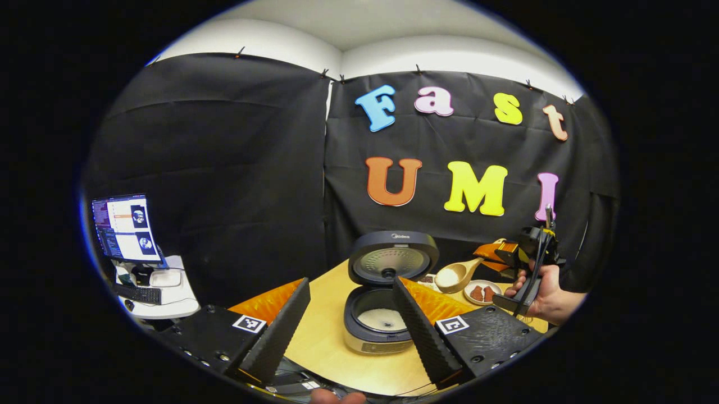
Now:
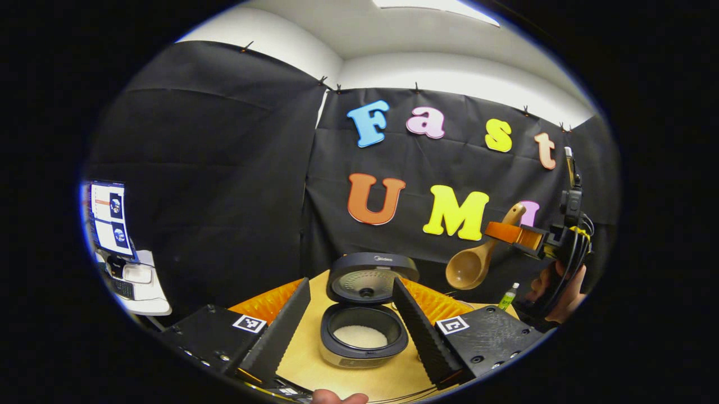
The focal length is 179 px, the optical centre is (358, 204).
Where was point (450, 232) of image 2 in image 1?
[472, 208]
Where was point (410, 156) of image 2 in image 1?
[423, 136]
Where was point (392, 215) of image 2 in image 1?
[412, 195]
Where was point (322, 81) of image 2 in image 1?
[325, 73]
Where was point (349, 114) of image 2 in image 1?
[357, 102]
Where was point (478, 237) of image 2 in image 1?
[501, 212]
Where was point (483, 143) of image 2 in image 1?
[493, 117]
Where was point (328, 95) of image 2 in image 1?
[333, 86]
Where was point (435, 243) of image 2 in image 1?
[458, 220]
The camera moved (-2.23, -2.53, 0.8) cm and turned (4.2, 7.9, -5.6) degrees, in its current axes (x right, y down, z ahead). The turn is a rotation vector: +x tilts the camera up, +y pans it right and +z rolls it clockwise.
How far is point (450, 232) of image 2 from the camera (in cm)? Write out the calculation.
Match in image 1: (472, 208)
Lens distortion: too large to triangulate
Depth by eye ≈ 82.5 cm
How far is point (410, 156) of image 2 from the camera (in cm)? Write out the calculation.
Match in image 1: (423, 136)
Lens distortion: too large to triangulate
Depth by eye ≈ 90.6 cm
